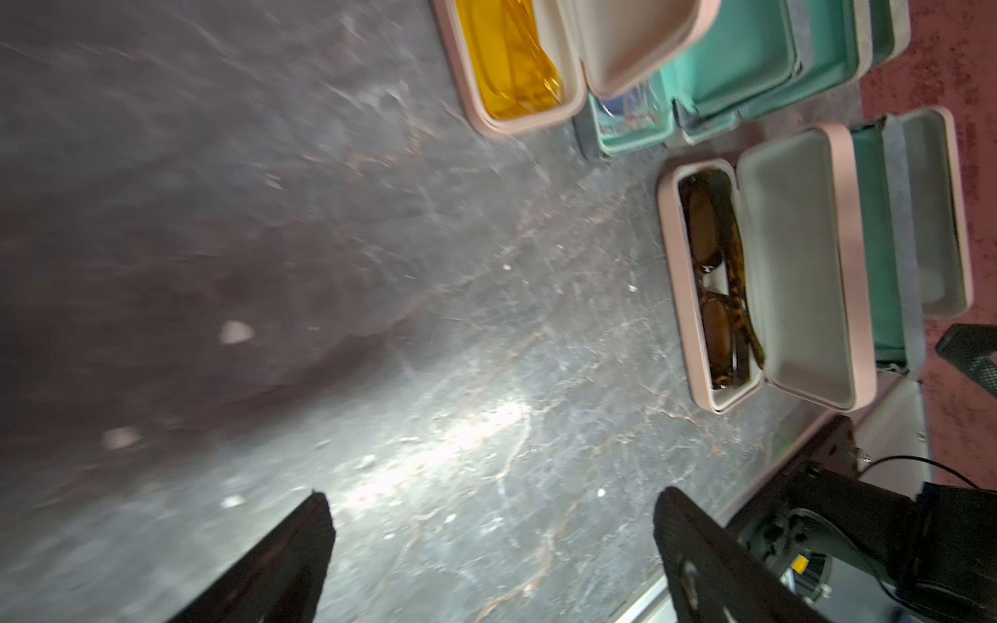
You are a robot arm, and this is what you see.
Query: gripper to the lid at [797, 208] move?? left right up down fwd back
No need to be exact.
Result: 0.20 m to the right, 0.04 m up, 0.17 m forward.
Query: In the wrist-mounted camera's picture, how far above or below the tool's aim does the case at [607, 44] appear? No need to be exact.
Result: 0.12 m up.
Query: How far to the left or right of where the gripper is pointing is the case at [607, 44]? No need to be exact.
Result: 0.06 m to the right.
